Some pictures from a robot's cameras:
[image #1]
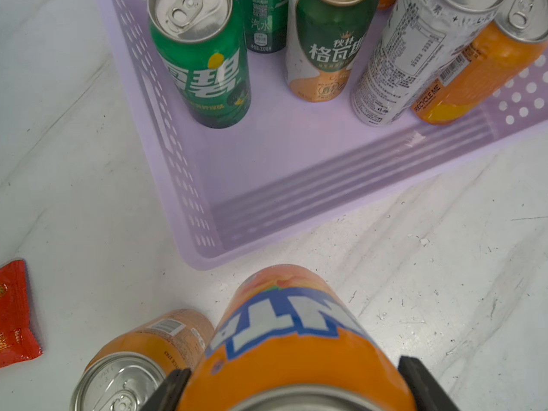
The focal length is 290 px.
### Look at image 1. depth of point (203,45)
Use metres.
0.188 meters.

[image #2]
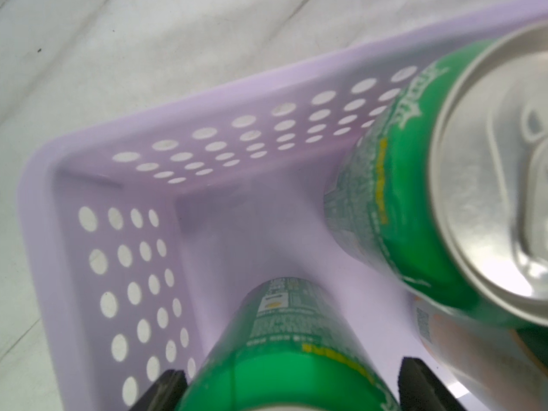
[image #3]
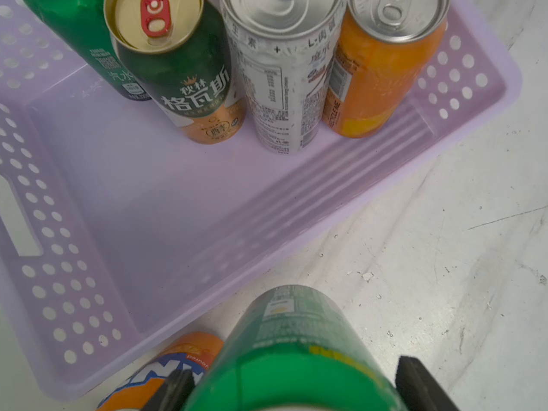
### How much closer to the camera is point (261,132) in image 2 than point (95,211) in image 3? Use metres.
0.138 meters.

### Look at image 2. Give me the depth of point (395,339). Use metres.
0.162 meters.

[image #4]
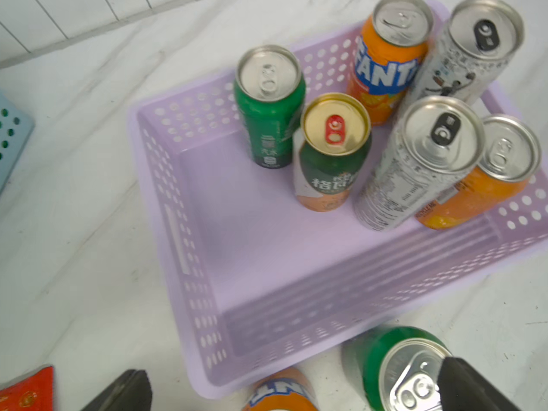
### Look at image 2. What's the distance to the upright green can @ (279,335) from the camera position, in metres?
0.076 meters.

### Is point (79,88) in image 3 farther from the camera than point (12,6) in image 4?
No.

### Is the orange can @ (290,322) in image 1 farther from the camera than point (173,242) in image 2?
No.

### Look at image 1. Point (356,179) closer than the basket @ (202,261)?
No.

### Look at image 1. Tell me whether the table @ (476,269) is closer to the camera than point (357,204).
No.

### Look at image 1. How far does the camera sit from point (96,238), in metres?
0.273 meters.

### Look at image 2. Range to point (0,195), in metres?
0.172 meters.

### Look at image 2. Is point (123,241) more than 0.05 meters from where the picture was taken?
Yes.

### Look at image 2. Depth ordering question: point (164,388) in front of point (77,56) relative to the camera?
Yes.

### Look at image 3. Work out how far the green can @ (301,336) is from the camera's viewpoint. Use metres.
0.073 meters.

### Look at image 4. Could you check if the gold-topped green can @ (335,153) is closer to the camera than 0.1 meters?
No.

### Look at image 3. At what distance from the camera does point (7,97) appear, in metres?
0.256 meters.

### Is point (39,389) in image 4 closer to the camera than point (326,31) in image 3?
No.

